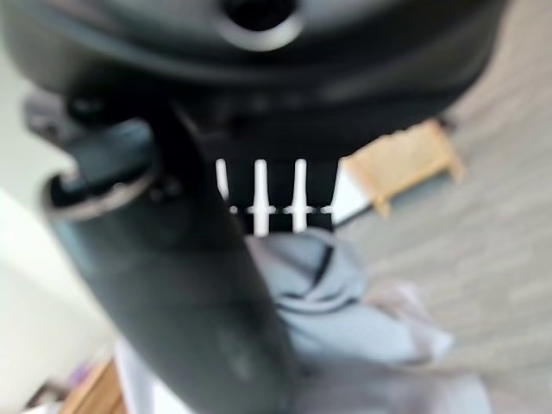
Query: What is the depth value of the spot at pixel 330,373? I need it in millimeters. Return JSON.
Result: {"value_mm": 99}
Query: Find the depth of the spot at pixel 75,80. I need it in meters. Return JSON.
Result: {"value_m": 0.051}
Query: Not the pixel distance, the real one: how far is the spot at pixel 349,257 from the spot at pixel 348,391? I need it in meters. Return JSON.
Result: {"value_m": 0.050}
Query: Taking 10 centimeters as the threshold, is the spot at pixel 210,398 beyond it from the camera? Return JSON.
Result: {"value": false}
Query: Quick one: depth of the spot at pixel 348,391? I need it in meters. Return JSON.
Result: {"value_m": 0.098}
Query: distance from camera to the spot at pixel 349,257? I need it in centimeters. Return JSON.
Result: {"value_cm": 10.5}
